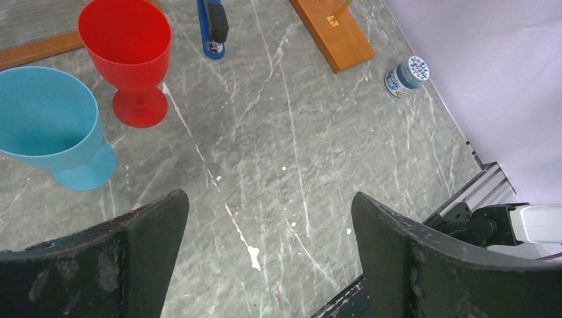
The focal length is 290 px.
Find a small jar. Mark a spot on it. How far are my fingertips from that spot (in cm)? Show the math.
Where the fingertips would meet: at (268, 194), depth ≈ 14.9 cm
Small jar: at (408, 75), depth ≈ 59.3 cm
Ahead = object depth - fingertip depth = 59.3 - 14.9 = 44.4 cm
Right of the fingertips ≈ 27.4 cm
Down from the fingertips ≈ -19.5 cm
Total distance = sqrt(ahead^2 + right^2 + down^2) = sqrt(44.4^2 + 27.4^2 + (-19.5)^2) = 55.7 cm
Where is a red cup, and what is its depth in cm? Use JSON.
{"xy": [123, 26], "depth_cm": 31.6}
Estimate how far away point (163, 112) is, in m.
0.436
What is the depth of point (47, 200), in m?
0.353
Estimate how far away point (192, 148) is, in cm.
44.0
